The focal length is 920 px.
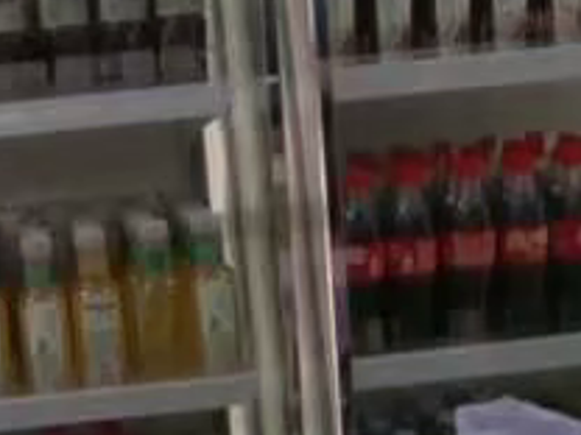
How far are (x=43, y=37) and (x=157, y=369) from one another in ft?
1.453

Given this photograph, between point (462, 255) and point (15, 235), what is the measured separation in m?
0.575

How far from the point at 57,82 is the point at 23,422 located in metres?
0.426

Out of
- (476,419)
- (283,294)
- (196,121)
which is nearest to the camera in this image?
(476,419)

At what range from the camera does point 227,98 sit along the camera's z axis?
3.772 feet

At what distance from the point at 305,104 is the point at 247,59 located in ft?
0.556

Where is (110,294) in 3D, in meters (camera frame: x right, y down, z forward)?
(-0.223, 0.094, 1.125)

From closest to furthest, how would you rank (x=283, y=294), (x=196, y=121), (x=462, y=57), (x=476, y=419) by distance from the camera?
(x=476, y=419), (x=283, y=294), (x=462, y=57), (x=196, y=121)

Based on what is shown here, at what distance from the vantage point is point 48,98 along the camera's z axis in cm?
108.5

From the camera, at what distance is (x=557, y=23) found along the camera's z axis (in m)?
1.297

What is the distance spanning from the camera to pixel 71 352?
3.682 ft

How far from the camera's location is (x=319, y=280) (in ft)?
3.491

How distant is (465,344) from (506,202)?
189 mm

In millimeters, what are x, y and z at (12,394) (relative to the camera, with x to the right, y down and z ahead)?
(-345, 221, 1099)

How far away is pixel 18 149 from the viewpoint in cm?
139.7

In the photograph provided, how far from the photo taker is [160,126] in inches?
57.05

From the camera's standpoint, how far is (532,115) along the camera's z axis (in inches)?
64.45

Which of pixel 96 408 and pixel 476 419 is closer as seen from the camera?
pixel 476 419

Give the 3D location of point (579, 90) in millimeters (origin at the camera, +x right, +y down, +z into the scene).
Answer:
(450, -200, 1660)

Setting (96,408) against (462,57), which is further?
(462,57)

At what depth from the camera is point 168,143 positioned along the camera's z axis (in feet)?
4.767

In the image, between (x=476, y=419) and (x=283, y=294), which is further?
(x=283, y=294)

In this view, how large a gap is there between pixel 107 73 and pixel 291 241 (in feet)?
1.048
